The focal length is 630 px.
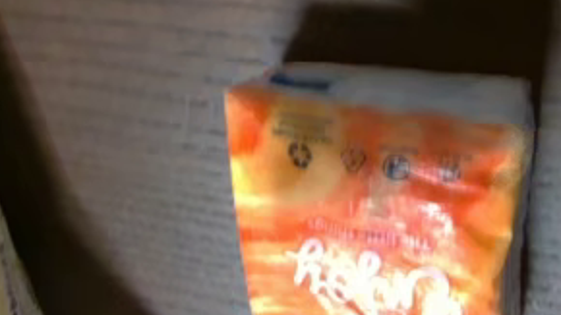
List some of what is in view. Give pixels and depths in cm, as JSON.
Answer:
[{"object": "orange pack", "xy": [385, 259], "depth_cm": 10.9}]

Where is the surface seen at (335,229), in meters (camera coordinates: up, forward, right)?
(-0.013, 0.110, 0.010)

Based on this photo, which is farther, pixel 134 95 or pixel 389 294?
pixel 134 95

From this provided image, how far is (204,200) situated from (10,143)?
0.187ft

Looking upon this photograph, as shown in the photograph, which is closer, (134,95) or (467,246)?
(467,246)

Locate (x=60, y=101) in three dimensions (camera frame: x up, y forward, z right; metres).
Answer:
(0.014, 0.163, -0.054)

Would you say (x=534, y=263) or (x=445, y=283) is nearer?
(x=445, y=283)

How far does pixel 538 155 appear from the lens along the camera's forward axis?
122 millimetres

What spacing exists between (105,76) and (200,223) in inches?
1.67

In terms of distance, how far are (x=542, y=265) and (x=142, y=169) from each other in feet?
0.32

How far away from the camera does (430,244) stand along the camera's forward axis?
0.10m

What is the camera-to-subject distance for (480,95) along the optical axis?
0.11 meters

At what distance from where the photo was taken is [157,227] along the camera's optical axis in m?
0.17

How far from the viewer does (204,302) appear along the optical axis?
6.82 inches

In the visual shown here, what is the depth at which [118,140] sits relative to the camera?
0.16 metres

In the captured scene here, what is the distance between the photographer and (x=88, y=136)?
16.4 cm

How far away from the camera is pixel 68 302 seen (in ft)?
0.64
